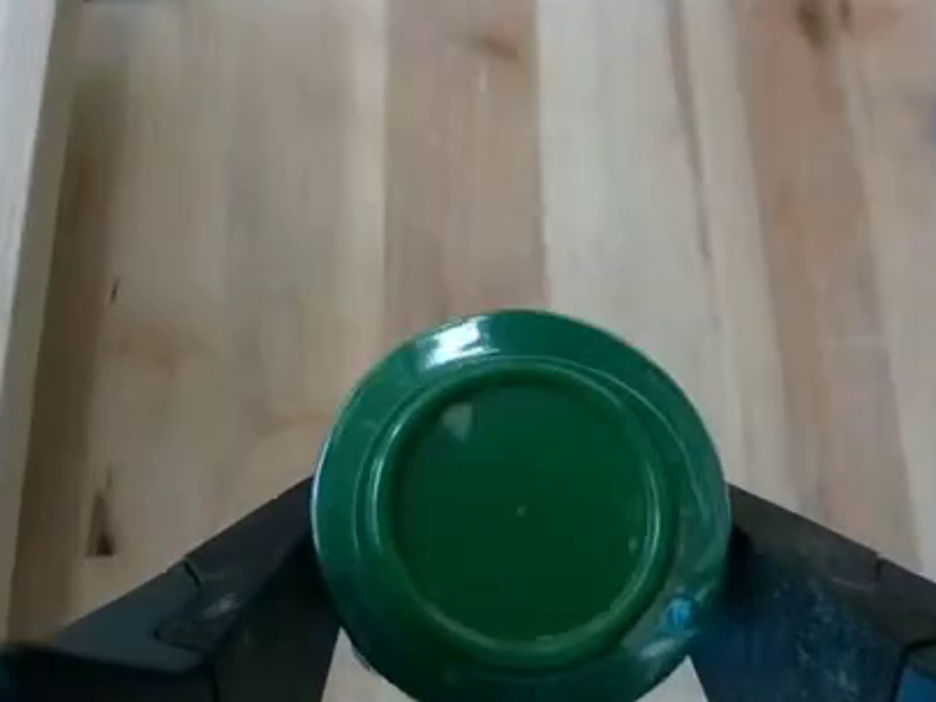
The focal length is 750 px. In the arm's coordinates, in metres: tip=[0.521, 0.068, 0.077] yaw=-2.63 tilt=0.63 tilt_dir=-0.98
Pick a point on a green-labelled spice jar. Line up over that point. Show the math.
Green-labelled spice jar: at (521, 499)
Going straight down, the gripper lands at: (499, 497)
Gap right in the picture ≈ 0.002 m
Gap up in the picture ≈ -0.003 m
Picture right, in the arm's axes = (cos(yaw), sin(yaw)) = (cos(-2.63), sin(-2.63)) = (-0.872, -0.490)
Picture up, in the arm's axes = (-sin(yaw), cos(yaw)) = (0.490, -0.872)
Move = gap right × picture right + gap up × picture up = 0.002 × (-0.872, -0.490) + (-0.003) × (0.490, -0.872) = (-0.003, 0.002) m
New position = tip + move = (0.521, 0.068) + (-0.003, 0.002) = (0.518, 0.070) m
Distance to move = √((-0.003)² + 0.002²) = 0.004 m
Already lined up (within 0.02 m)? 0.004 < 0.02, so yes
